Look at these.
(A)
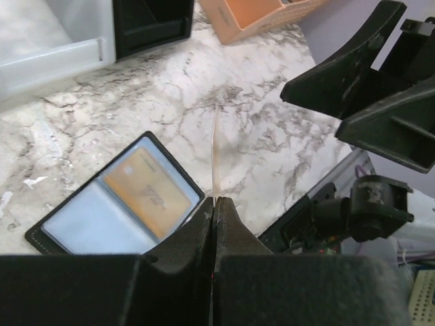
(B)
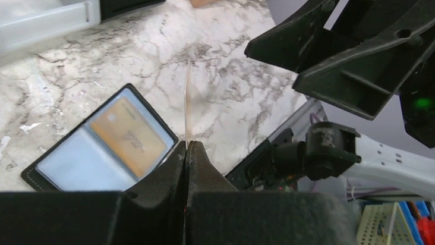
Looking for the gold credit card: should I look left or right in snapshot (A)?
left
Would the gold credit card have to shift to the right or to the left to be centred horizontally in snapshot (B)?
right
